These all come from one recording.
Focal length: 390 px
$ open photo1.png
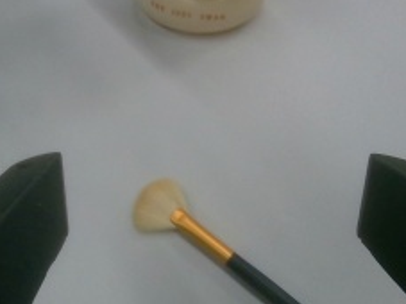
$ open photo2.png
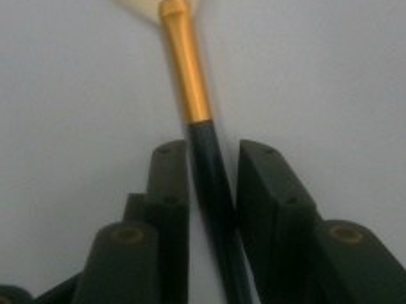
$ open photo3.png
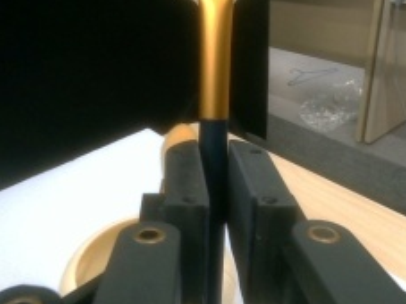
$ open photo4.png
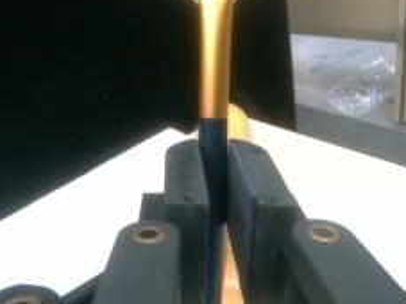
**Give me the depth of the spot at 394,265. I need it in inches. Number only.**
10

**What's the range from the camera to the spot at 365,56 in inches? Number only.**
82

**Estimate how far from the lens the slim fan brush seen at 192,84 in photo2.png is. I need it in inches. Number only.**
4

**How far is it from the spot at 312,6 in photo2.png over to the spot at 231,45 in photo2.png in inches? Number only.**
1

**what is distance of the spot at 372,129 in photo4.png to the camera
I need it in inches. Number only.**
61

